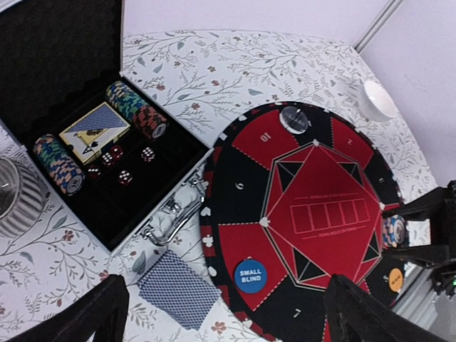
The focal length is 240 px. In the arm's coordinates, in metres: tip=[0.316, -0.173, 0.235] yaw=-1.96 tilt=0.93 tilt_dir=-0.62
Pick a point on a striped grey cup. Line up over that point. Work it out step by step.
Striped grey cup: pixel (21, 194)
Spot straight below the gripper: (178, 281)
Gap right in the picture ≈ -0.198 m
Gap up in the picture ≈ 0.070 m
Picture right, in the arm's axes = (cos(yaw), sin(yaw)) = (cos(-1.96), sin(-1.96)) = (-0.379, -0.925)
Picture up, in the arm's axes = (-sin(yaw), cos(yaw)) = (0.925, -0.379)
Move = gap right × picture right + gap up × picture up = -0.198 × (-0.379, -0.925) + 0.070 × (0.925, -0.379) = (0.140, 0.157) m
New position = tip + move = (0.316, -0.173) + (0.140, 0.157) = (0.456, -0.016) m
Distance to move = √(0.140² + 0.157²) = 0.210 m
Lined up before the move (within 0.02 m)? 0.210 ≥ 0.02, so no
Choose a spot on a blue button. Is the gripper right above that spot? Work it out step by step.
Blue button: pixel (251, 276)
Spot straight below the gripper: (178, 281)
Gap right in the picture ≈ 0.103 m
Gap up in the picture ≈ 0.008 m
Picture right, in the arm's axes = (cos(yaw), sin(yaw)) = (cos(-1.96), sin(-1.96)) = (-0.379, -0.925)
Picture up, in the arm's axes = (-sin(yaw), cos(yaw)) = (0.925, -0.379)
Move = gap right × picture right + gap up × picture up = 0.103 × (-0.379, -0.925) + 0.008 × (0.925, -0.379) = (-0.032, -0.098) m
New position = tip + move = (0.316, -0.173) + (-0.032, -0.098) = (0.284, -0.271) m
Distance to move = √((-0.032)² + (-0.098)²) = 0.103 m
Lined up (within 0.02 m)? 0.103 ≥ 0.02, so no
